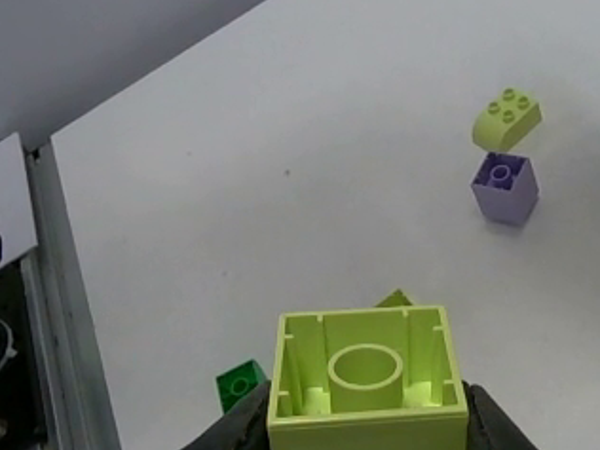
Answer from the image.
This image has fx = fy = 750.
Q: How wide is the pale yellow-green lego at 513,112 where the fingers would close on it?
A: 3.7cm
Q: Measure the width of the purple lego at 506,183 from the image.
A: 4.8cm
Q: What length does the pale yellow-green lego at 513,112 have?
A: 5.4cm
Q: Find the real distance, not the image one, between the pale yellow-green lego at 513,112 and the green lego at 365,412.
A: 48.2cm
